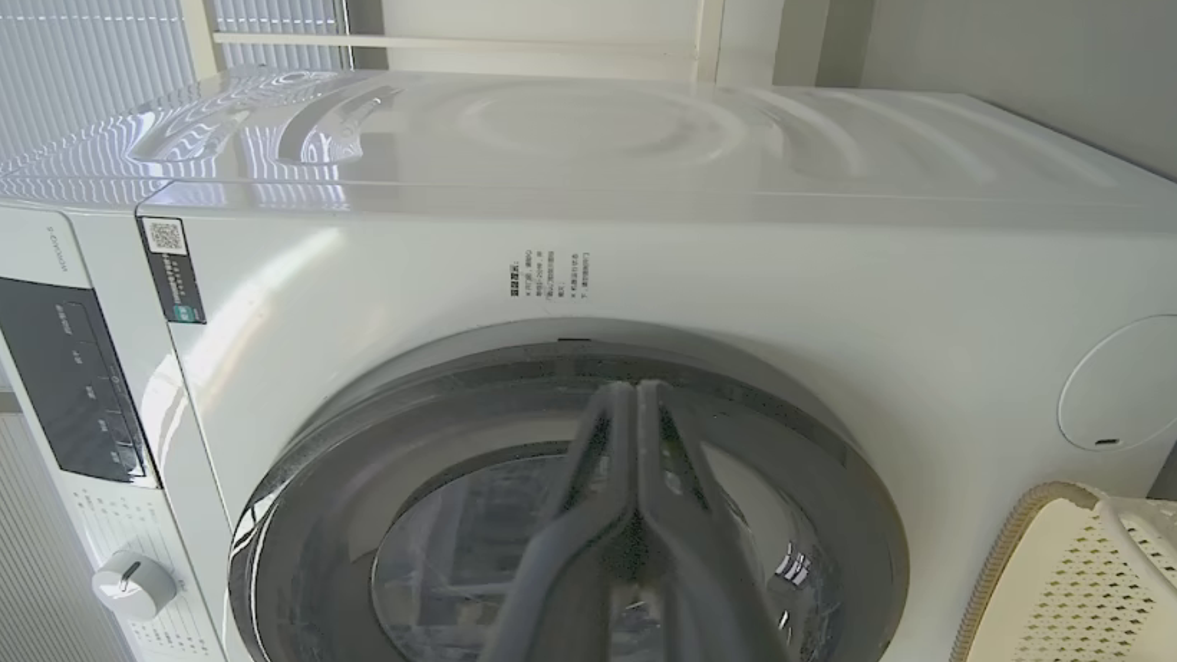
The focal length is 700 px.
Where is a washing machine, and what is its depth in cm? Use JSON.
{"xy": [323, 274], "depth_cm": 38.6}
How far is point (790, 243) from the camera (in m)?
0.387
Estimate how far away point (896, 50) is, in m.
0.967
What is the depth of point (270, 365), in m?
0.407
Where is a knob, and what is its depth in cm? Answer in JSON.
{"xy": [132, 583], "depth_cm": 45.0}
